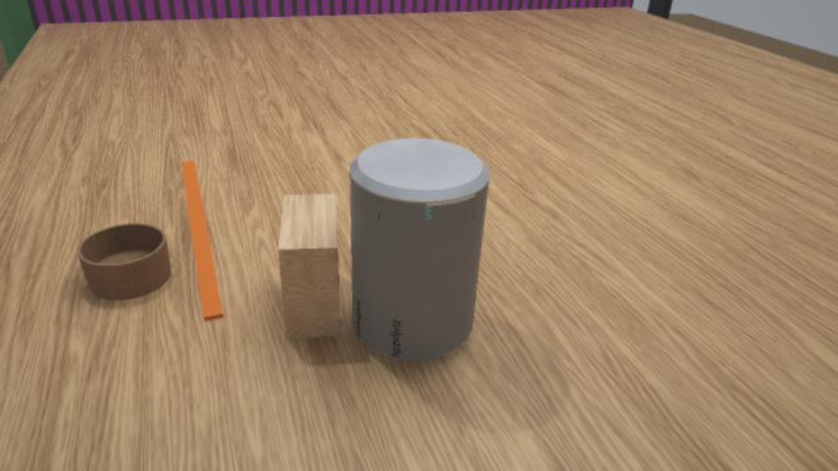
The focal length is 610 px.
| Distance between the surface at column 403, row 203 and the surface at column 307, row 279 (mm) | 84 millimeters |
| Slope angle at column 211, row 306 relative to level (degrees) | 0° |
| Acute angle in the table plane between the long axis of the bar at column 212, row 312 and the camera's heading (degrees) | 23° |
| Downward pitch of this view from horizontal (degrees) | 31° |
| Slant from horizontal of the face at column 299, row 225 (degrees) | 0° |
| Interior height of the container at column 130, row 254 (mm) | 20 millimeters |
